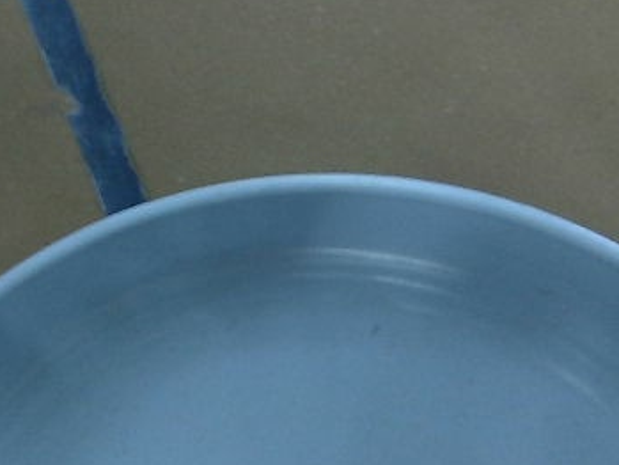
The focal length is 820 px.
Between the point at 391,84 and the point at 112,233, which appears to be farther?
the point at 391,84

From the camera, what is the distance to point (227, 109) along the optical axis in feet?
0.552

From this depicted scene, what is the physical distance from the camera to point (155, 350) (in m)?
0.158

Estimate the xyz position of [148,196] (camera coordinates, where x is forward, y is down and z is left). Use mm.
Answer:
(167, -8, 33)

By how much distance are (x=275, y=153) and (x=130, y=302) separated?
42 mm

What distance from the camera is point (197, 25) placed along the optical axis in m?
0.170

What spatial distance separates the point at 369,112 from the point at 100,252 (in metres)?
0.060

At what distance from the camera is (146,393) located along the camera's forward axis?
0.517ft

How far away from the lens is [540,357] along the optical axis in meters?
0.154

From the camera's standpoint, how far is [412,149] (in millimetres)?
165

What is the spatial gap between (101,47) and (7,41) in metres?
0.021

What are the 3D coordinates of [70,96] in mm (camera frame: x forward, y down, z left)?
(170, -28, 50)

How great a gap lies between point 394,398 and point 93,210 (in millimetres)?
72

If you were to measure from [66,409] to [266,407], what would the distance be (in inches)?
1.55

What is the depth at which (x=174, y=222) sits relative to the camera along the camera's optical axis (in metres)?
0.146

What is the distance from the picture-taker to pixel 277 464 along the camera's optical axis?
15.6 centimetres

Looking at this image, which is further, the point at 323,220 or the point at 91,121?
the point at 91,121

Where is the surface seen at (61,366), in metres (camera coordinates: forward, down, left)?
(0.155, 0.026, 0.048)

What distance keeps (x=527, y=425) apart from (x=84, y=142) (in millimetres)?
104

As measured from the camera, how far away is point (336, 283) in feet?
0.512
